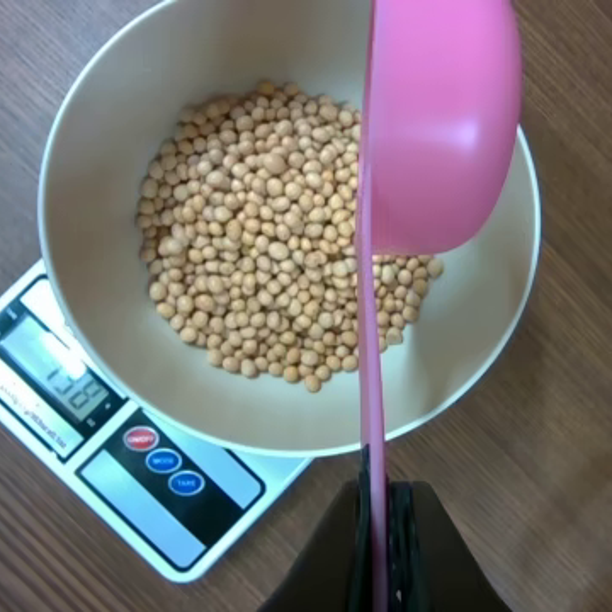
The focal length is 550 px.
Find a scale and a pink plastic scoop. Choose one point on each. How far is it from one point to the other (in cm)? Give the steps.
Scale: pixel (179, 492), depth ≈ 24.7 cm
Pink plastic scoop: pixel (444, 62), depth ≈ 10.2 cm
Offset across the image ≈ 16.6 cm
Depth offset = 24.7 - 10.2 = 14.5 cm
Distance = √(offset across the image² + depth offset²) = √(16.6² + 14.5²) = 22.0 cm
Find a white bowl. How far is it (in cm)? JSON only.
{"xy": [198, 48], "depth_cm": 20.6}
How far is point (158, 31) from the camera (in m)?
0.191
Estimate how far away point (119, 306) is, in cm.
20.0
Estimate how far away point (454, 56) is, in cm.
10.2
